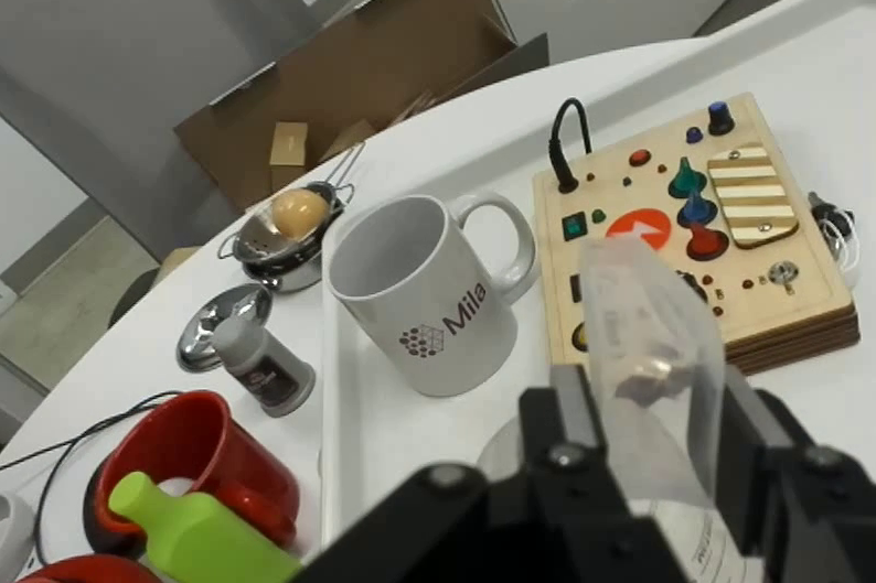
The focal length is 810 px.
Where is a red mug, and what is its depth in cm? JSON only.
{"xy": [185, 443], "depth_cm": 49.4}
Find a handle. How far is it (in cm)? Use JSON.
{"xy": [514, 278], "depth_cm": 52.7}
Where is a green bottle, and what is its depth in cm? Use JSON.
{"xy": [210, 551], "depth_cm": 41.1}
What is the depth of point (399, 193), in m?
0.64
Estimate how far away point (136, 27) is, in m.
0.99
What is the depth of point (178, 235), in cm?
104.6
